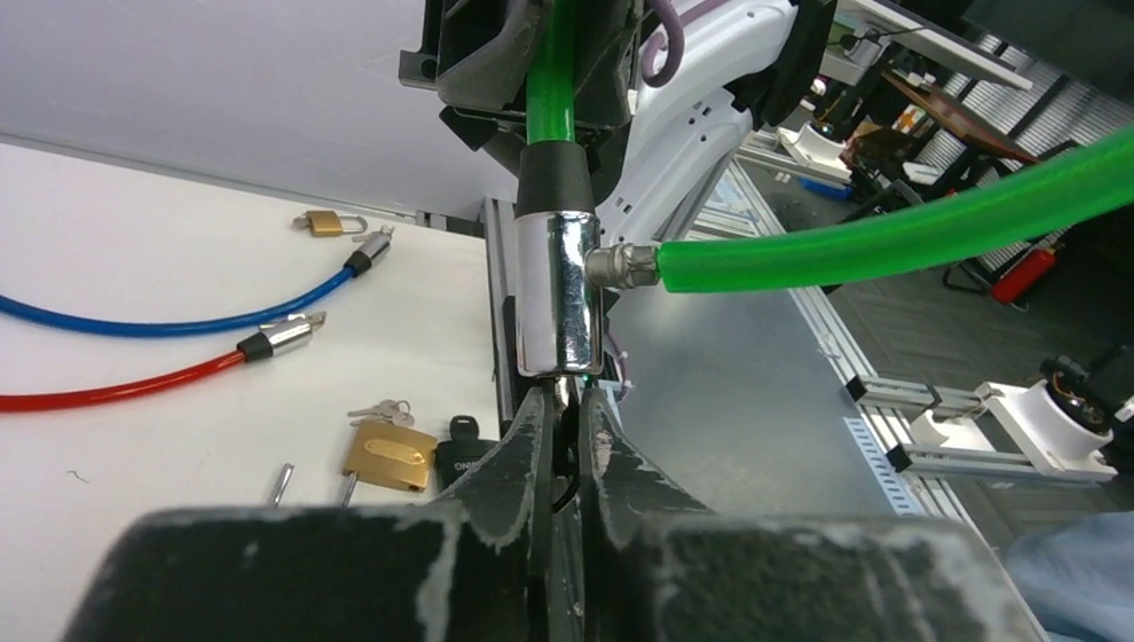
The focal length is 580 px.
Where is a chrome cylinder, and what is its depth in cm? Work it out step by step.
Position in the image: (556, 234)
Edges: (557, 211), (559, 373)
Apparent size = √((559 - 557)² + (373 - 211)²) = 162 px
Real size ≈ 3.8 cm
Depth = focal length × real size / apparent size = 580 × 3.8 / 162 = 13.6 cm
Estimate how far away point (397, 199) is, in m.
0.792
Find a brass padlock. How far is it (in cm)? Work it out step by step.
Position in the image: (388, 462)
Edges: (351, 445), (431, 468)
Apparent size = √((431 - 351)² + (468 - 445)²) = 83 px
Real size ≈ 6.8 cm
Depth = focal length × real size / apparent size = 580 × 6.8 / 83 = 47.5 cm
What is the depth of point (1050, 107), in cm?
363.3
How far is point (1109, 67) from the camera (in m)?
3.427
